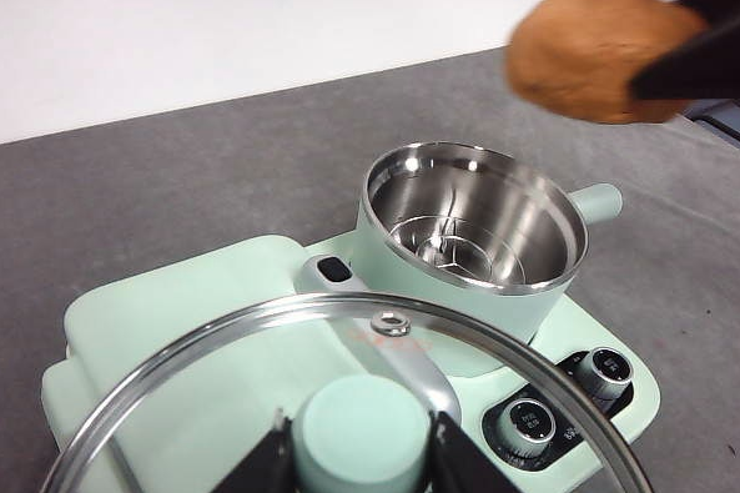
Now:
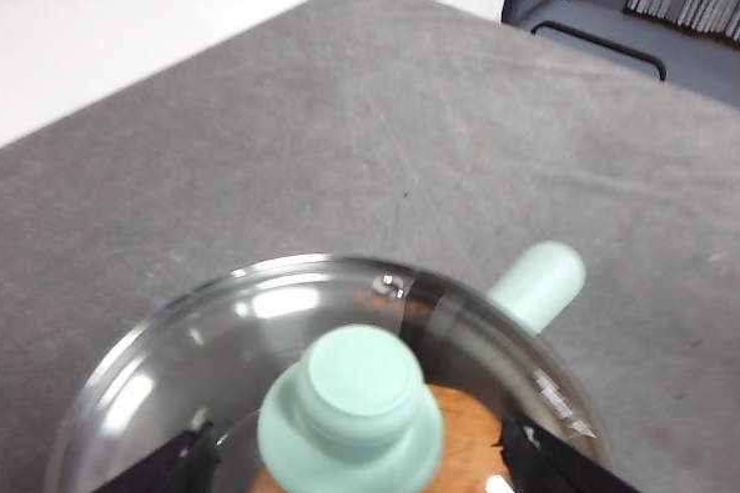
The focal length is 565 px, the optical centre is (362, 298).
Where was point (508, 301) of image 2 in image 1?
[575, 198]
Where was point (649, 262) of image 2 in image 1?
[695, 261]
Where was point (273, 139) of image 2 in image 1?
[454, 124]
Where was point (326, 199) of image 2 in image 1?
hidden
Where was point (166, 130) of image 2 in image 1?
[388, 103]
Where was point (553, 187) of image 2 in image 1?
[642, 201]
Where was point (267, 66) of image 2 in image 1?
[461, 82]
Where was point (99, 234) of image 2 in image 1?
[339, 146]
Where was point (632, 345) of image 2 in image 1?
[660, 297]
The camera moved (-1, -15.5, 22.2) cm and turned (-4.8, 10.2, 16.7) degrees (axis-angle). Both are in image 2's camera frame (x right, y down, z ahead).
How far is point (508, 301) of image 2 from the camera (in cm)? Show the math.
Same point in image 1: (575, 198)
Lens distortion: small
Corrected for the turn = (575, 198) rotated by (4.8, -10.2, -16.7) degrees = (428, 113)
Disparity in y = 113 - 301 = -188 px
Pixels from centre = 113 - 298 = -185 px
Depth = (focal length * move down - pixels from centre * move ahead) / disparity = (565 * (-15.5) - (-185) * 22.2) / (-188) = (-8757.5 - (-4107)) / (-188) = -4650.5 / (-188) = 24.7 cm
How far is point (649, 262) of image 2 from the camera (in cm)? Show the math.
Same point in image 1: (695, 261)
Lens distortion: small
Corrected for the turn = (695, 261) rotated by (4.8, -10.2, -16.7) degrees = (547, 144)
Disparity in y = 144 - 262 = -118 px
Pixels from centre = 144 - 298 = -154 px
Depth = (focal length * move down - pixels from centre * move ahead) / disparity = (565 * (-15.5) - (-154) * 22.2) / (-118) = (-8757.5 - (-3418.8)) / (-118) = -5338.7 / (-118) = 45.2 cm
